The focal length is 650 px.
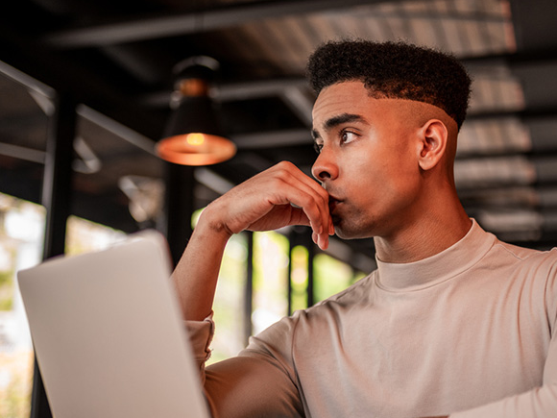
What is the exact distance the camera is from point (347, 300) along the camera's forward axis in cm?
153

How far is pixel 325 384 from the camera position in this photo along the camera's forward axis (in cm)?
139

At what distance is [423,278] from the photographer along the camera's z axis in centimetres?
140

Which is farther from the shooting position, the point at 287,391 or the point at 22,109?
the point at 22,109

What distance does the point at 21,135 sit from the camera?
408cm

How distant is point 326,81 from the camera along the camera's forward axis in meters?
1.61

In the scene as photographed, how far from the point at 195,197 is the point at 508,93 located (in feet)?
9.20

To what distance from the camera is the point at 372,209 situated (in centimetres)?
143

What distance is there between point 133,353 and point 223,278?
613 centimetres

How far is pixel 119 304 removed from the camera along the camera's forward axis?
73cm

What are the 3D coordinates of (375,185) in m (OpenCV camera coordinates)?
(0.22, -0.05, 1.43)

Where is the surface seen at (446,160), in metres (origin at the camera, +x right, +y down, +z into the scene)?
(0.40, -0.12, 1.55)

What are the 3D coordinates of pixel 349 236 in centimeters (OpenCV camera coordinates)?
(16, 6, 146)

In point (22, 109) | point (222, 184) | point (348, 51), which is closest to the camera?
point (348, 51)

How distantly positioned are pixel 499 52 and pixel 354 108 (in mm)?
3240

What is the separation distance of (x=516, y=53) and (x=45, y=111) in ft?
9.60

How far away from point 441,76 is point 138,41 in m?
3.18

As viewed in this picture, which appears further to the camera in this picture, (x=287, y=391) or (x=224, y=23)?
(x=224, y=23)

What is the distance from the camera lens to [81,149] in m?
4.58

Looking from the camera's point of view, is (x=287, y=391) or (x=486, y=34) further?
(x=486, y=34)

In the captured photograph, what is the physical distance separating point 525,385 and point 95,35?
3.17 m

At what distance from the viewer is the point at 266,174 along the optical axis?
139 cm

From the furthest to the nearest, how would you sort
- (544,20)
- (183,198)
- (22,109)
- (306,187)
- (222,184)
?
(222,184) > (183,198) > (22,109) > (544,20) > (306,187)
